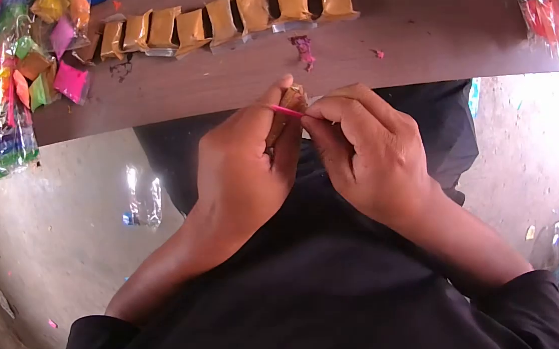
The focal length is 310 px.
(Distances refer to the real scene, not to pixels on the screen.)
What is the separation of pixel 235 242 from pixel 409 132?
0.18 m

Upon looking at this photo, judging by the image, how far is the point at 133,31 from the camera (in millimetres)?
348

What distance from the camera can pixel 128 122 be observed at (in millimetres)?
413

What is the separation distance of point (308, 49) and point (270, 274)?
0.26 metres

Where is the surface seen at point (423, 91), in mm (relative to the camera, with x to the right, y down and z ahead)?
(227, -123, 431)

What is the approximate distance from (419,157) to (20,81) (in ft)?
1.90

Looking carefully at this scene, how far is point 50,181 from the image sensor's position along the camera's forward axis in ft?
4.09

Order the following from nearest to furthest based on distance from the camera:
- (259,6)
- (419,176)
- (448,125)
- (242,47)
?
(419,176), (259,6), (242,47), (448,125)

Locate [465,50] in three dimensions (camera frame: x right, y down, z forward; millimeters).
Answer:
(257, -159, 337)

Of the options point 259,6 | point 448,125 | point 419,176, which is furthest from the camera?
point 448,125

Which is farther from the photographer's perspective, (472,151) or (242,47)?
(472,151)

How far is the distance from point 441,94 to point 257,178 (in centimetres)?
34.2

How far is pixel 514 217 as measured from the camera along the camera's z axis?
1070 mm

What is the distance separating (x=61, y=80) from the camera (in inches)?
15.47

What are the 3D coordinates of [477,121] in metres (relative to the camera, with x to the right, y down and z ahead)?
(0.745, -0.175, 0.964)

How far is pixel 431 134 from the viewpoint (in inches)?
15.99

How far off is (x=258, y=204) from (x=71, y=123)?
0.39 m

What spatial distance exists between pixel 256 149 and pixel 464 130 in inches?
13.95

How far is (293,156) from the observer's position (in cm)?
26.4

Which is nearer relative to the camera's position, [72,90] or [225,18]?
[225,18]

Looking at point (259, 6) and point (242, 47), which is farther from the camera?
point (242, 47)

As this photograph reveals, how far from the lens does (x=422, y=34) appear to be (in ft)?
1.09

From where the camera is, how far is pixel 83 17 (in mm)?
369
